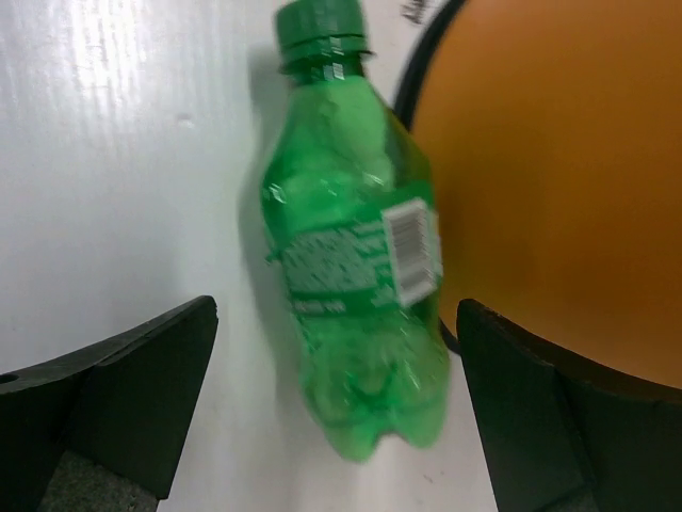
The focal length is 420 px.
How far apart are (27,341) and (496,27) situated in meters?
0.20

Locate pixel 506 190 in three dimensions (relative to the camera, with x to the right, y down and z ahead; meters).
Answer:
(0.055, -0.022, 0.147)

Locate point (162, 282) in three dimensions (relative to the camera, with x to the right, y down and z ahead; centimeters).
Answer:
(-6.9, 1.1, 15.2)

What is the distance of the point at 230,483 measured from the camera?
179 millimetres

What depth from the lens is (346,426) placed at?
0.489 feet

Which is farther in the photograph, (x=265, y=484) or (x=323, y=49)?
(x=265, y=484)

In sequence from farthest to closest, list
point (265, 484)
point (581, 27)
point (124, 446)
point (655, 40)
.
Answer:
point (265, 484)
point (581, 27)
point (655, 40)
point (124, 446)

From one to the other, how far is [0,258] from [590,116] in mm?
183

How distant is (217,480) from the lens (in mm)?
176

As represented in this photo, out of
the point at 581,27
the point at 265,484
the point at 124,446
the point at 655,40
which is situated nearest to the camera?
the point at 124,446

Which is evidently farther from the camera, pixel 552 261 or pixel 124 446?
pixel 552 261

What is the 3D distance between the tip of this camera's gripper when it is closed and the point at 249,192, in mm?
56

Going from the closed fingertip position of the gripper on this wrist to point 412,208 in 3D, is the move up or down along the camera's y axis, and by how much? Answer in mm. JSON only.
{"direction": "up", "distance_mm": 33}

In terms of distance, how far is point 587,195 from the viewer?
123 mm

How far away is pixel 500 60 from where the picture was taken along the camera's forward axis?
15.5 cm

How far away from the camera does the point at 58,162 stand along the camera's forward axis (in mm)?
130

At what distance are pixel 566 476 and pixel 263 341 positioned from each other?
128mm

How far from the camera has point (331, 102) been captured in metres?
0.13

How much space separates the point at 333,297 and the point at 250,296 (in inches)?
2.02

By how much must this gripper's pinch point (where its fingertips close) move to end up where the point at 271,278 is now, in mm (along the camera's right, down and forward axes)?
(-27, -8, 24)

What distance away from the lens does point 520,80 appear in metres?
0.14

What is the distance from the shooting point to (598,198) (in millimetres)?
120

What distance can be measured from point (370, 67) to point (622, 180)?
4.44 inches

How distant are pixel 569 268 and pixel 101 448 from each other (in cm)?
13.4

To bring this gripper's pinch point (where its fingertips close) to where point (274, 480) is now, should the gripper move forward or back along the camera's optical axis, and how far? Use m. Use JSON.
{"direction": "forward", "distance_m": 0.041}

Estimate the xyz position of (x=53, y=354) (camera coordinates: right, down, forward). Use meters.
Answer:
(-0.099, 0.034, 0.138)

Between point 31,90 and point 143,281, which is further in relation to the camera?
point 143,281
